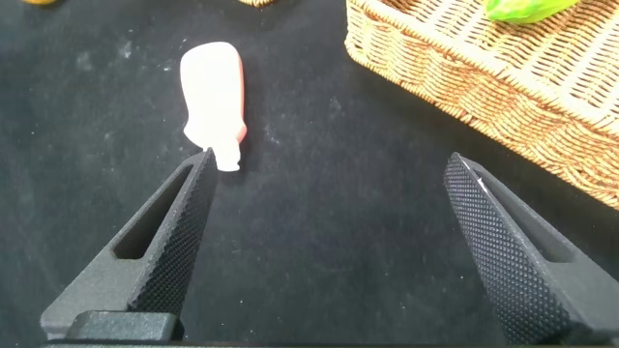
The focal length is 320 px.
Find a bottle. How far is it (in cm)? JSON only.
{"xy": [211, 64], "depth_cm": 27.1}
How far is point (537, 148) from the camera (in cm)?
21.1
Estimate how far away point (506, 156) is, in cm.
23.3
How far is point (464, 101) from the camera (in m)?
0.227
